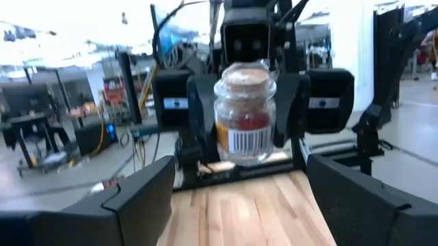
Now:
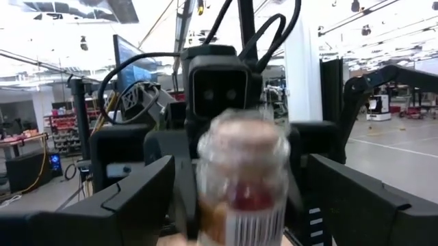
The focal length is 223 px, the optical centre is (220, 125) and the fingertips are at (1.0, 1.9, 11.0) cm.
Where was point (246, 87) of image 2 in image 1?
[269, 38]
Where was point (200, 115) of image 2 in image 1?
[230, 62]
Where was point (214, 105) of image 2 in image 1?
[242, 54]
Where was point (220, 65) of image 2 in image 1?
[246, 19]
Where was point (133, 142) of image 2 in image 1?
[180, 84]
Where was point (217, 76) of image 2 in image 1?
[244, 29]
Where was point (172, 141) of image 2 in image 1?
[206, 83]
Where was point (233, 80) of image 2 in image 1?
[257, 32]
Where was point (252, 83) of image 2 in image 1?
[275, 34]
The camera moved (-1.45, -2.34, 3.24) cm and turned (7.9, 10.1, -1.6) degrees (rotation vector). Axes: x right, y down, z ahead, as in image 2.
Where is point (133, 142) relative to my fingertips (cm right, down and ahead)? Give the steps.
In image 1: (180, 84)
Lens distortion: small
Corrected for the turn = (180, 84) rotated by (-7.9, -10.1, 1.6) degrees = (139, 112)
Shift in y = 112 − 142 = -30 px
Pixels from centre = 112 − 125 = -13 px
Depth = (focal length × move down − pixels from centre × move ahead) ÷ shift = (223 × (-2.34) − (-13) × 3.24) ÷ (-30) = (-521.82 − (-42.12)) ÷ (-30) = -479.7 ÷ (-30) = 16.0 cm
Right of the camera = (x − centre x) × depth ÷ focal length = (133 − 220) × 16.0 ÷ 223 = -6.2 cm
Down from the camera = (y − centre y) × depth ÷ focal length = (142 − 125) × 16.0 ÷ 223 = 1.2 cm
From the fingertips = (right, down, depth) − fingertips = (-6.2, 1.2, 16.0) − (1.0, 1.9, 11.0) = (-7.2, -0.7, 5.0) cm
Between the fingers? no
